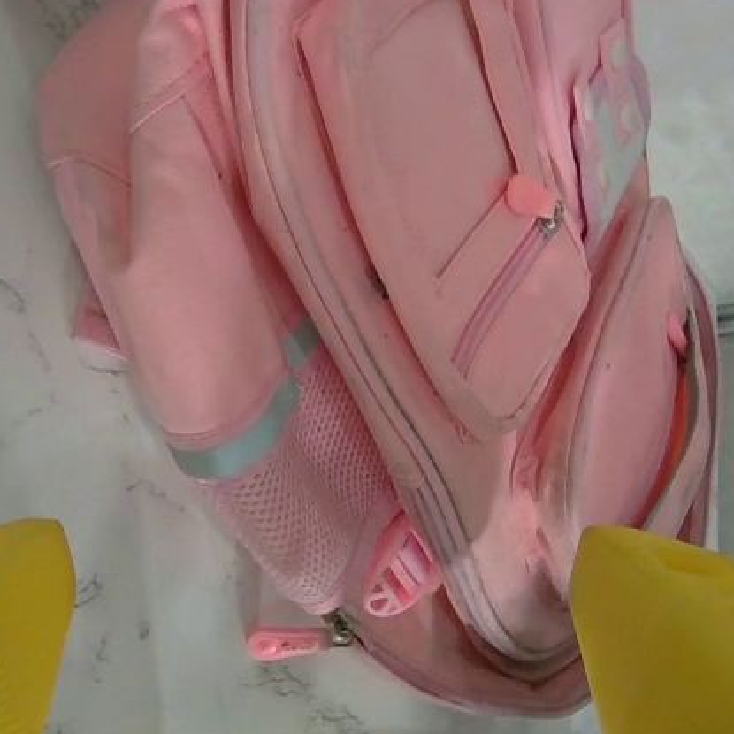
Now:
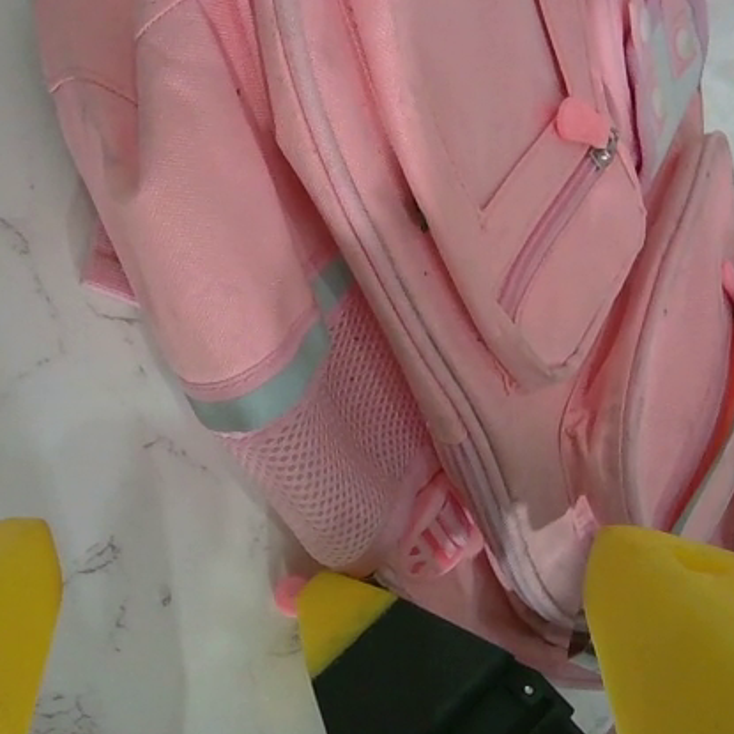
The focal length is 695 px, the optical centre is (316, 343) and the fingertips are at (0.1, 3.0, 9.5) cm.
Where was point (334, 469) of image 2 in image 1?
[302, 512]
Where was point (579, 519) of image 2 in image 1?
[530, 556]
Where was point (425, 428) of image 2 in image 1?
[387, 473]
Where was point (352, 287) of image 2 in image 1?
[320, 345]
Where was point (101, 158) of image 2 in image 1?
[96, 232]
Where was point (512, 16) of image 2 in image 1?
[465, 105]
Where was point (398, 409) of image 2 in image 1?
[362, 455]
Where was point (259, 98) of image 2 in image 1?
[238, 181]
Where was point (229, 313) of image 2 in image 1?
[209, 373]
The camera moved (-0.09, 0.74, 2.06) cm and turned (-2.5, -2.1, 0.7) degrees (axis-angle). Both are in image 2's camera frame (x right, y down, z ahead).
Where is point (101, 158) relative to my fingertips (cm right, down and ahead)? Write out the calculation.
Same point in image 1: (96, 232)
Lens distortion: small
Corrected for the turn = (96, 232) rotated by (2.5, 2.1, -0.7) degrees = (121, 205)
Shift in y = 205 - 158 = 47 px
Pixels from centre = 205 - 343 = -138 px
Depth = (focal length * move down - pixels from centre * move ahead) / shift = (695 * 0.74 - (-138) * 2.06) / 47 = (514.3 - (-284.28)) / 47 = 798.58 / 47 = 17.0 cm
Right of the camera = (x - centre x) * depth / focal length = (101 - 316) * 17.0 / 695 = -5.3 cm
Down from the camera = (y - centre y) * depth / focal length = (158 - 343) * 17.0 / 695 = -4.5 cm
From the fingertips = (right, down, depth) - fingertips = (-5.3, -4.5, 17.0) - (0.1, 3.0, 9.5) = (-5.4, -7.5, 7.5) cm
Would the fingertips close on that exact spot? no
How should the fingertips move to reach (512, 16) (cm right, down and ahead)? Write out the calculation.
Same point in image 1: (465, 105)
Lens distortion: small
Corrected for the turn = (465, 105) rotated by (2.5, 2.1, -0.7) degrees = (491, 66)
Shift in y = 66 - 16 = 50 px
Pixels from centre = 66 - 343 = -277 px
Depth = (focal length * move down - pixels from centre * move ahead) / shift = (695 * 0.74 - (-277) * 2.06) / 50 = (514.3 - (-570.62)) / 50 = 1084.92 / 50 = 21.7 cm
Right of the camera ~ 6.2 cm
Down from the camera ~ -10.3 cm
From the fingertips = (right, down, depth) - fingertips = (6.2, -10.3, 21.7) - (0.1, 3.0, 9.5) = (6.1, -13.3, 12.2) cm
Would the fingertips close on that exact spot? no
